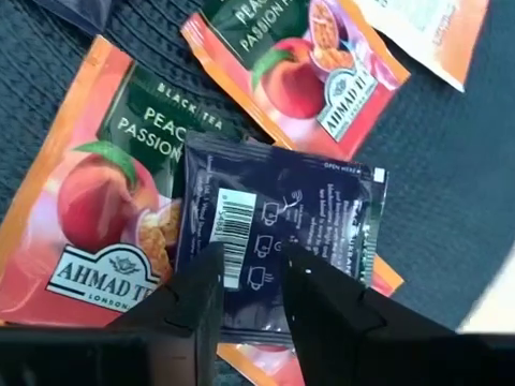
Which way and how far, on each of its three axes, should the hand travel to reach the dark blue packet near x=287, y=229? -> That's 1.6 centimeters to the right, 0.5 centimeters up and 1.0 centimeters forward.
